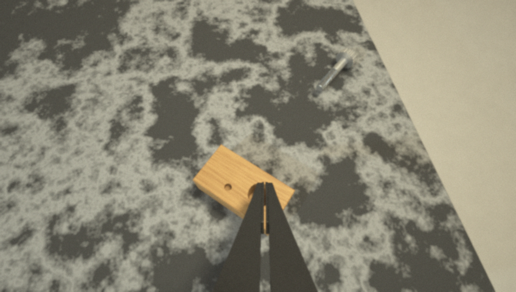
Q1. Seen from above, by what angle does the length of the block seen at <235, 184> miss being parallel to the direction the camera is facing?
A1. about 58 deg

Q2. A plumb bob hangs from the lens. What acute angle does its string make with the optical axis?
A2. about 25 deg

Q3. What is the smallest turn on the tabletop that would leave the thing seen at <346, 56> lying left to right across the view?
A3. about 51 deg

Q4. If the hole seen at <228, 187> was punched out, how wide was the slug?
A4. about 6 millimetres

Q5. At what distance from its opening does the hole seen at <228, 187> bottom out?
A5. about 5 millimetres

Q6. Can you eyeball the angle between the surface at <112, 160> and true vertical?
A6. about 90 deg

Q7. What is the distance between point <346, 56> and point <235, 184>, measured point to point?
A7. about 169 millimetres

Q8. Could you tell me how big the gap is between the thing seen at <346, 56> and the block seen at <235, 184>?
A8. about 102 millimetres

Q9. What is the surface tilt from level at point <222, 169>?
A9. about 0 deg

